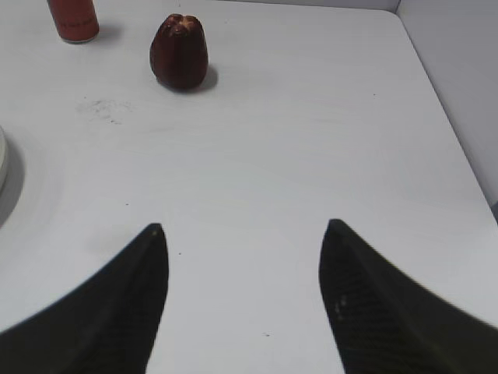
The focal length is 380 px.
1. Sideways adjustment for the plate at (x=2, y=160)? I need it in inches. Roughly is fine.
Left 9 in.
